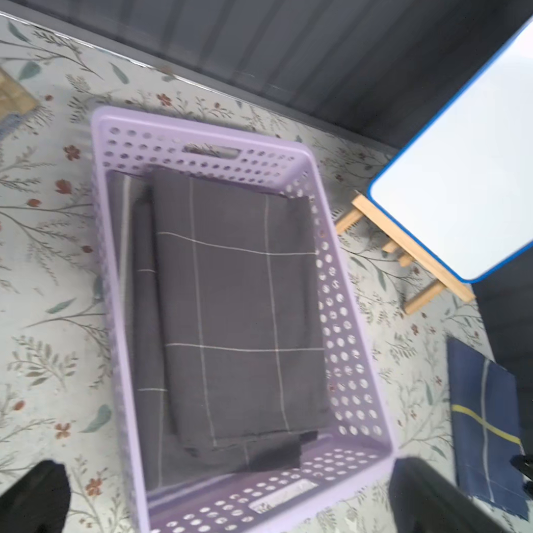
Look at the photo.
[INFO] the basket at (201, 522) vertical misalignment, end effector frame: down: 19.8 cm
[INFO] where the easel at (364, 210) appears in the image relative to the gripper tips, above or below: above
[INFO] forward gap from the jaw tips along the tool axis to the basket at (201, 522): 10.0 cm
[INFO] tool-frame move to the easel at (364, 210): right: 17.9 cm / down: 3.5 cm / forward: 36.6 cm
